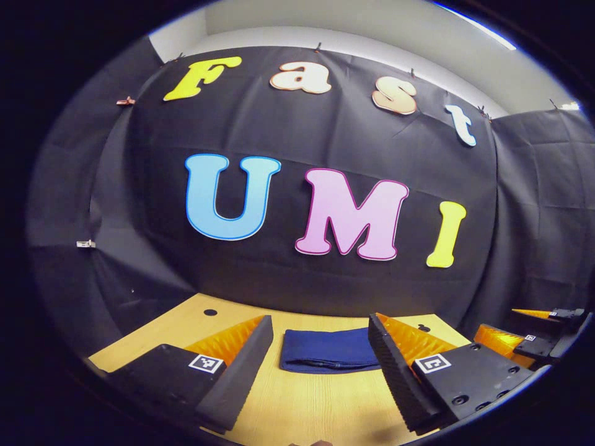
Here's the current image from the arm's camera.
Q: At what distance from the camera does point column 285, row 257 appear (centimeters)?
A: ~65.6cm
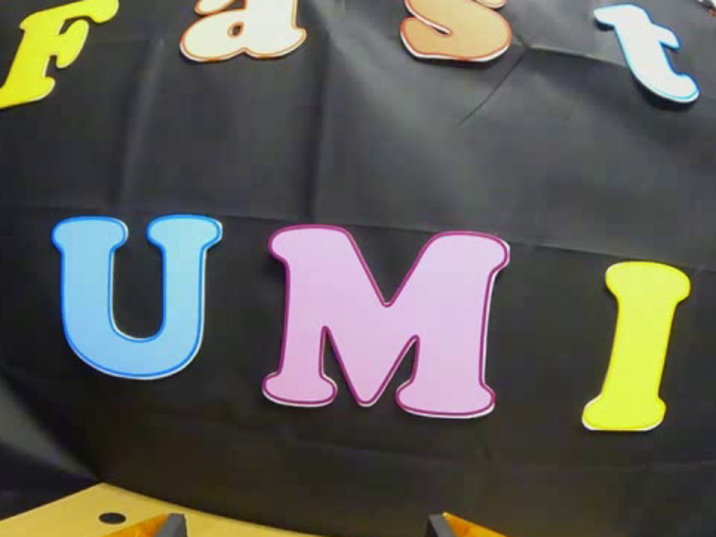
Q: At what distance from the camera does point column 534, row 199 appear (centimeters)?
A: ~54.7cm
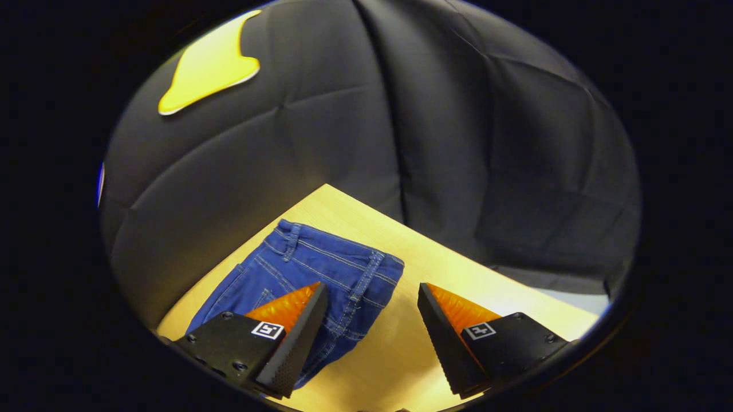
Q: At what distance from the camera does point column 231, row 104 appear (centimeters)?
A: ~16.9cm
